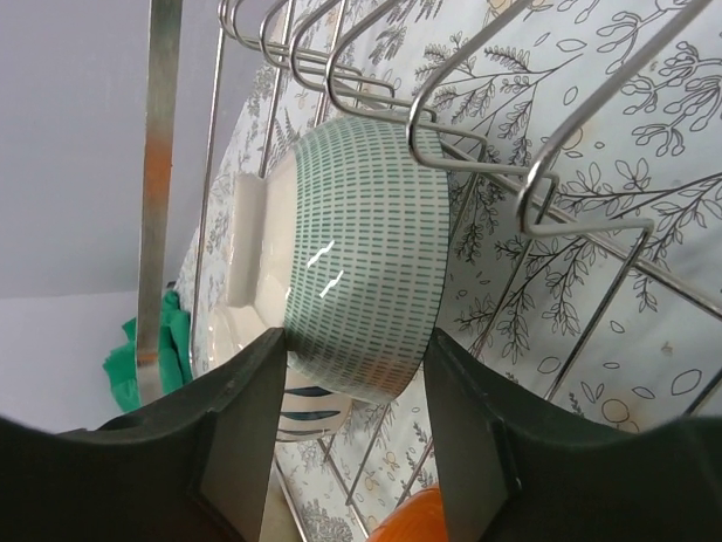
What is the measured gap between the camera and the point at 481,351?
196mm

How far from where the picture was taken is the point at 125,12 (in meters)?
0.372

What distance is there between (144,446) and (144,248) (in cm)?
23.2

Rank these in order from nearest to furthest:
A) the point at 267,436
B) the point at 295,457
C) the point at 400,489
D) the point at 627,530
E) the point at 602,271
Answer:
1. the point at 627,530
2. the point at 267,436
3. the point at 602,271
4. the point at 400,489
5. the point at 295,457

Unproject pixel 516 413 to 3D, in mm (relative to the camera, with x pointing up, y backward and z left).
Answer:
(-25, -79, -27)

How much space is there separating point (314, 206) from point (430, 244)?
36 mm

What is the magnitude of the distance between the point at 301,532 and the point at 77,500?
0.365m

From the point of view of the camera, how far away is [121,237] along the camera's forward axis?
0.675m

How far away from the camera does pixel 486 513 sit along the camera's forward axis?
0.074m

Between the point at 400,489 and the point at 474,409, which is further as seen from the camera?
the point at 400,489

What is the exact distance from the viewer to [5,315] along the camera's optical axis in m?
0.741

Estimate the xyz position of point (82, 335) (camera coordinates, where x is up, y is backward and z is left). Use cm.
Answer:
(-11.1, -78.3, 48.0)

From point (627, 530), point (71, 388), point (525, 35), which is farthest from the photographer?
point (71, 388)

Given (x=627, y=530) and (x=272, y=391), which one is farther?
(x=272, y=391)

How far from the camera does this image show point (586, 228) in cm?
14.7

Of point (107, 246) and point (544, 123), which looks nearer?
point (544, 123)

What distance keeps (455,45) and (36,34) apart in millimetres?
358

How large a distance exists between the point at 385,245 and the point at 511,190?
0.257ft

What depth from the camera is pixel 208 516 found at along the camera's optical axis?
2.82 inches

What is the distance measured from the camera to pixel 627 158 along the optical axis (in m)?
0.142

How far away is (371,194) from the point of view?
130mm

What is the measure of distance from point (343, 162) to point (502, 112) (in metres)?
0.084

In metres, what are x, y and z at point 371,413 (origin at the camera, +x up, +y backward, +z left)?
(-0.085, -0.271, -0.006)
